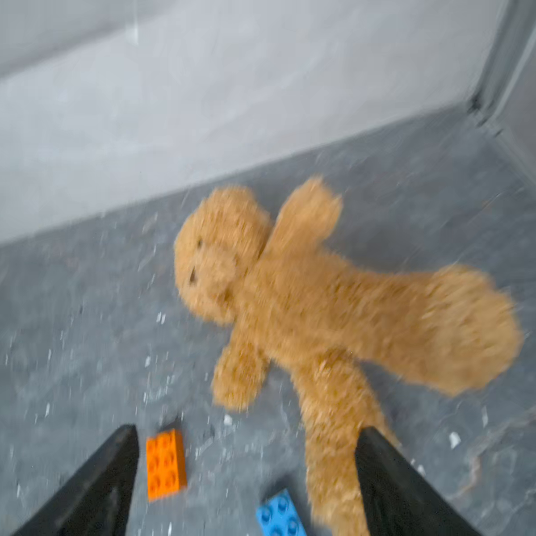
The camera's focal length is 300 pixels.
> the small orange lego brick at pixel (164, 447) how wide
37 millimeters
> How do the blue brick at pixel (277, 516) and the small orange lego brick at pixel (164, 447) compare, which is closer to the camera?
The blue brick
